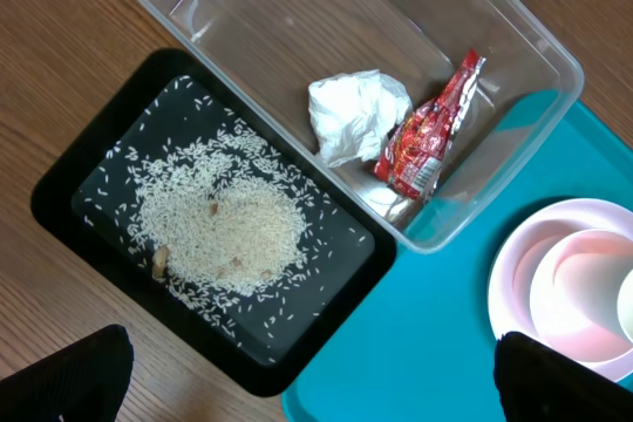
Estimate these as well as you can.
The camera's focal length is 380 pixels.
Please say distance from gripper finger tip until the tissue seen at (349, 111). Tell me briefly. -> 247 mm, roughly.
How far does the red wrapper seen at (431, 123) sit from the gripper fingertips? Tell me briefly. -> 265 mm from the fingertips.
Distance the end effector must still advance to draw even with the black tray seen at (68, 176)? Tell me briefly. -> 238 mm or so.
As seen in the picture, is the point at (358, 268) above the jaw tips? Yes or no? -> Yes.
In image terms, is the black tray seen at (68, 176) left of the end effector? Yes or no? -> yes
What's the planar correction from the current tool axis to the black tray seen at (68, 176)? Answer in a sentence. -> Shift 216 mm to the left and 45 mm down.
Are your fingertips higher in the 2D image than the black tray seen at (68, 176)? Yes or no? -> No.
